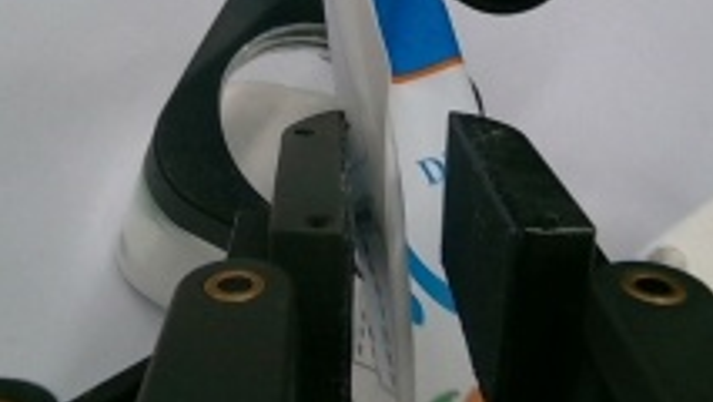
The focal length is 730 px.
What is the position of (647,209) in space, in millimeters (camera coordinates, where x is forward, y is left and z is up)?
(320, -126, -3)

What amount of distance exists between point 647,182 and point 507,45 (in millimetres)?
87

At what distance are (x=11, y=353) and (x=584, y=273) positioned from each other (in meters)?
0.176

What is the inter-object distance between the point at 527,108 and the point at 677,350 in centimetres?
26.1

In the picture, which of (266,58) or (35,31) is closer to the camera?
(266,58)

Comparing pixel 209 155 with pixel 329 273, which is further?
pixel 209 155

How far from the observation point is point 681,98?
0.359 metres

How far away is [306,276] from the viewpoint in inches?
3.07

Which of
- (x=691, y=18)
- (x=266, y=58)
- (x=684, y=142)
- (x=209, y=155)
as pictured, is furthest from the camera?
(x=691, y=18)

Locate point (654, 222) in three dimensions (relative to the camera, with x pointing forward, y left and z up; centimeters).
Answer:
(31.9, -12.8, -0.9)

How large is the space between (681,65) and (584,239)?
33.5cm

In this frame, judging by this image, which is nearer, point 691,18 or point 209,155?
point 209,155

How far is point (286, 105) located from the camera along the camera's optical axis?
176 millimetres

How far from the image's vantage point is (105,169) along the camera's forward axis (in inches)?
9.11

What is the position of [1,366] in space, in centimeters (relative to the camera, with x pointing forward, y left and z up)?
(19.8, 9.8, -4.6)

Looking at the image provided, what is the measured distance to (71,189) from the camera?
0.225 m

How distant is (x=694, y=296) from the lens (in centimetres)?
7.2

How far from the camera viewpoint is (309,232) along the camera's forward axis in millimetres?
78

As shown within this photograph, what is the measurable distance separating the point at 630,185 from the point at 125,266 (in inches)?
8.64

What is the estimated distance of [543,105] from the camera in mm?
320

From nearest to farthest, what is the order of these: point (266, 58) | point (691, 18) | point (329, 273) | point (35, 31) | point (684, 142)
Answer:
point (329, 273) → point (266, 58) → point (35, 31) → point (684, 142) → point (691, 18)

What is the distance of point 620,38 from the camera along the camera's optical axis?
14.17 inches

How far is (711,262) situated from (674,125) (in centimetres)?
26.2
